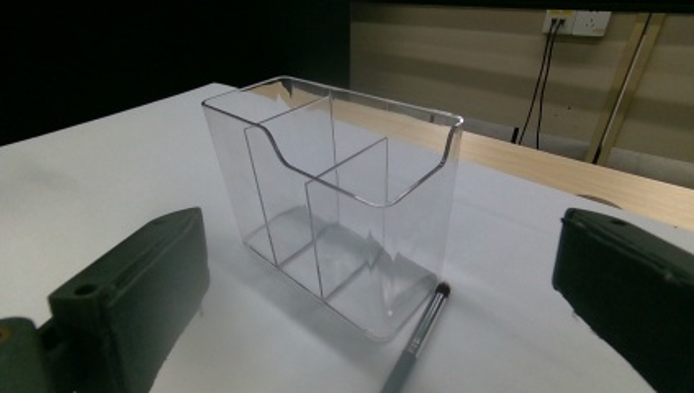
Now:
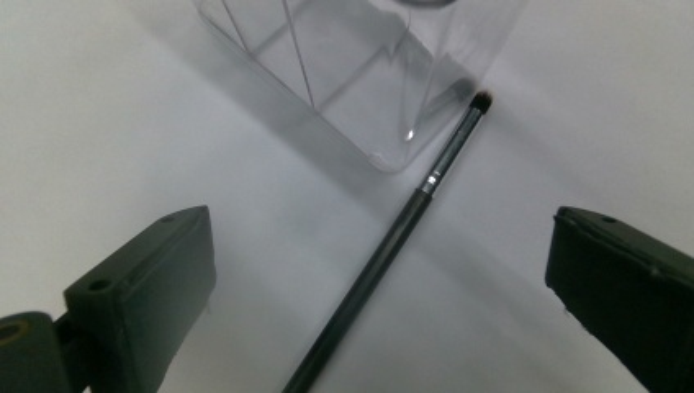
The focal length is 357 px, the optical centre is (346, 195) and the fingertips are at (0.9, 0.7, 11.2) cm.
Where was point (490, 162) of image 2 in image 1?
[459, 333]
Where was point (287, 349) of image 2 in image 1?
out of view
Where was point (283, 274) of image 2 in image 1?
out of view
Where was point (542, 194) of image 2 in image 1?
[505, 354]
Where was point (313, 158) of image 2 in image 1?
[321, 334]
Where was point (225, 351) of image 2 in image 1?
out of view
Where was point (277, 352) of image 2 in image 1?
out of view
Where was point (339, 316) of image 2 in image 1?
out of view
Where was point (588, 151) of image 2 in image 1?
[530, 320]
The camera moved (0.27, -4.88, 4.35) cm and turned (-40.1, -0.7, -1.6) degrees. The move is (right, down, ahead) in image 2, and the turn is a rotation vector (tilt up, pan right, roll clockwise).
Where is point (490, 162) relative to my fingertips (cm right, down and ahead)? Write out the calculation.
Match in image 1: (459, 333)
Lens distortion: small
Corrected for the turn = (459, 333) rotated by (40.1, 0.7, 1.6) degrees = (462, 76)
Parallax in y = 76 - 162 = -86 px
Pixels from centre = 76 - 195 = -119 px
Depth = (focal length * move down - pixels from centre * move ahead) / parallax = (357 * (-4.88) - (-119) * 4.35) / (-86) = (-1742.16 - (-517.65)) / (-86) = -1224.51 / (-86) = 14.2 cm
Right of the camera = (x - centre x) * depth / focal length = (490 - 346) * 14.2 / 357 = 5.7 cm
Down from the camera = (y - centre y) * depth / focal length = (162 - 195) * 14.2 / 357 = -1.3 cm
Offset = (right, down, depth) - fingertips = (5.7, -1.3, 14.2) - (0.9, 0.7, 11.2) = (4.8, -2.0, 3.0) cm
Would the fingertips close on that exact spot? no
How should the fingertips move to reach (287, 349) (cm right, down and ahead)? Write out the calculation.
Match in image 1: out of view, so can't triangulate
Depth ~ 12.6 cm
Right of the camera = (x - centre x) * depth / focal length = (287 - 346) * 12.6 / 357 = -2.1 cm
Down from the camera = (y - centre y) * depth / focal length = (349 - 195) * 12.6 / 357 = 5.4 cm
Offset = (right, down, depth) - fingertips = (-2.1, 5.4, 12.6) - (0.9, 0.7, 11.2) = (-3.0, 4.7, 1.4) cm
Would the fingertips close on that exact spot? no
